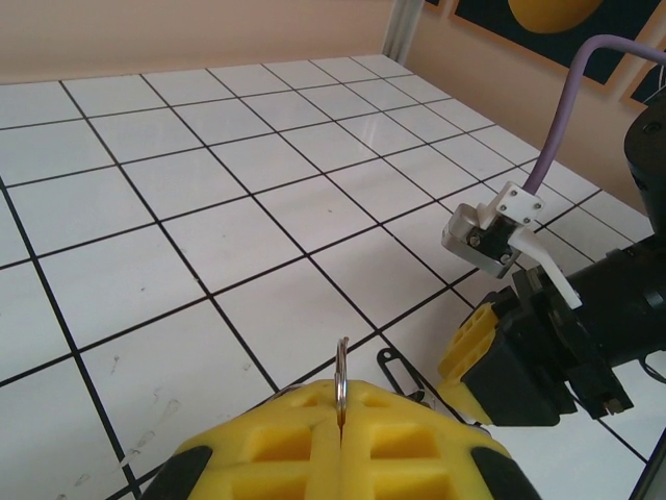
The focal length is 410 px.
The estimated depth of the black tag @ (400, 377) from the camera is 12 inches.
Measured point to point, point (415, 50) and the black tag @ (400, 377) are 30 inches apart.
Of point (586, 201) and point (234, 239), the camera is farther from point (586, 201).
